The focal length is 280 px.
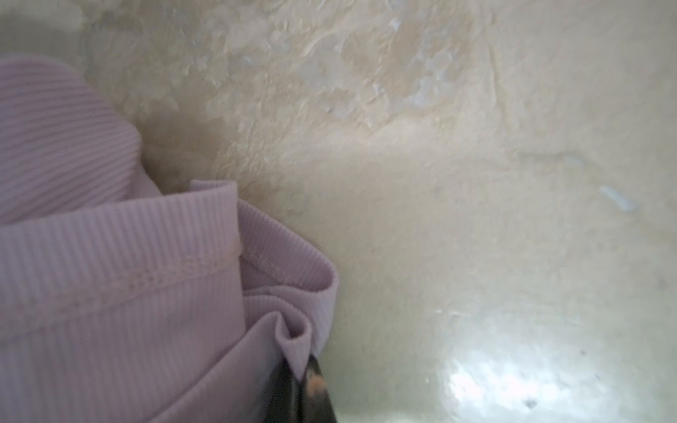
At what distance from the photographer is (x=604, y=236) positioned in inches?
3.44

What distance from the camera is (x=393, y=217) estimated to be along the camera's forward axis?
3.63 inches

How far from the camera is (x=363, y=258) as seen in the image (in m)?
0.094

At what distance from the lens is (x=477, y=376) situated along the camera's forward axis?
0.307 ft

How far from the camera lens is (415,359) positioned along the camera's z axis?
0.312 ft

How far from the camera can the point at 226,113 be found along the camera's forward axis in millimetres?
95

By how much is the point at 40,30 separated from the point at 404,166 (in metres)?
0.155

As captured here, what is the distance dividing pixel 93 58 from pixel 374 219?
123 millimetres

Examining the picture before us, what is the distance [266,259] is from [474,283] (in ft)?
0.217

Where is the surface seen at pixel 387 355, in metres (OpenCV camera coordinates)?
(0.015, 0.045, 0.096)

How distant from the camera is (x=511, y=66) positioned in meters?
0.086

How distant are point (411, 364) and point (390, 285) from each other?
25mm

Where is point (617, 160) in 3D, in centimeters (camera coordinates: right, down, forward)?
(7.3, -1.3, 8.6)

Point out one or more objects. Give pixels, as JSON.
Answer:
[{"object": "cloth", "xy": [66, 295]}]

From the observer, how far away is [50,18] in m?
0.099
